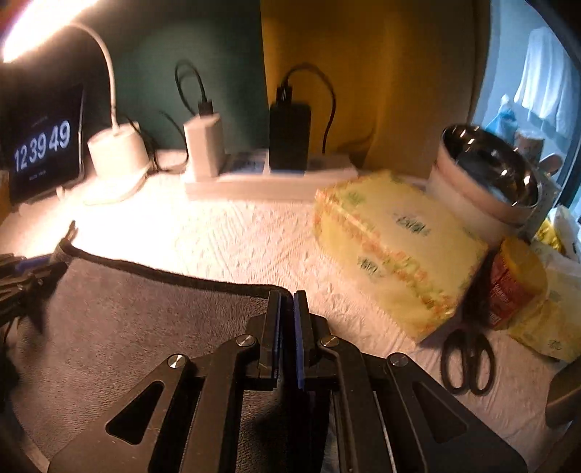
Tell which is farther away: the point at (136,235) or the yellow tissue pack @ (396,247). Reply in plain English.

The point at (136,235) is the more distant one.

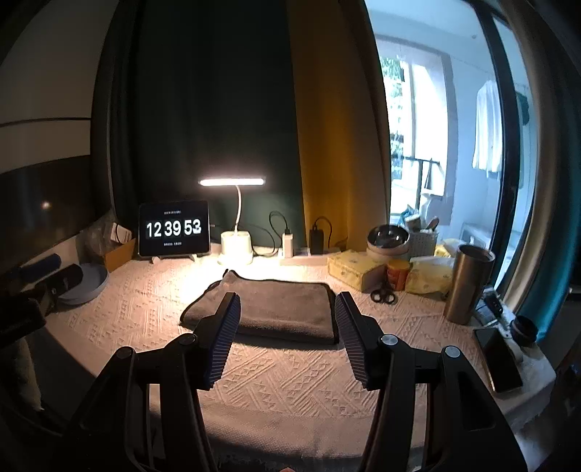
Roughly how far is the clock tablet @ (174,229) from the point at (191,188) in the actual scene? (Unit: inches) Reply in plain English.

I get 5.7 inches.

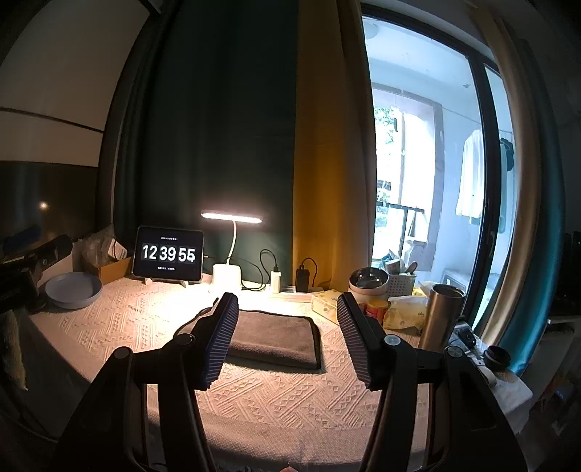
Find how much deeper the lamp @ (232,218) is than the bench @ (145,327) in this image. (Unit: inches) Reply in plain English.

By about 6.4 inches.

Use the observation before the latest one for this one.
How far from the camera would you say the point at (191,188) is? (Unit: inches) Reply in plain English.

About 27.1 inches.

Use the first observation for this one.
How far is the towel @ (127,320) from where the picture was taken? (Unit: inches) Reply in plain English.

4.6 inches or so.

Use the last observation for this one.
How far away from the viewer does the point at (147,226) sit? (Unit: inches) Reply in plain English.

Depth: 26.6 inches.

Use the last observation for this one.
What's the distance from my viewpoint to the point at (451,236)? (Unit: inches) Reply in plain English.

Depth: 79.8 inches.

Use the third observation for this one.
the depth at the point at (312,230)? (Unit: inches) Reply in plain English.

28.3 inches, roughly.

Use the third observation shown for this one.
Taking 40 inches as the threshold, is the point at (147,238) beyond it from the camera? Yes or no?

No

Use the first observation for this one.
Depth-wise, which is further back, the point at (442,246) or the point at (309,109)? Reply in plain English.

Farther: the point at (309,109)

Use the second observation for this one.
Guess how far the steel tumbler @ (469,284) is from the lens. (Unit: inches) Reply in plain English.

I'd say 12.2 inches.

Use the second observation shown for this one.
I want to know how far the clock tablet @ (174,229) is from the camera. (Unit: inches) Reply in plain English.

Roughly 25.8 inches from the viewpoint.

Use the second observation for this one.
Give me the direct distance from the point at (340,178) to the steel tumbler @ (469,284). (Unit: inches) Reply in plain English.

That's roughly 17.1 inches.

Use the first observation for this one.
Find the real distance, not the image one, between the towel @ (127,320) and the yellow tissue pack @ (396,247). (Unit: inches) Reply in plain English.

7.1 inches

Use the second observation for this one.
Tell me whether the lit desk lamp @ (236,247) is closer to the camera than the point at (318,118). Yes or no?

No

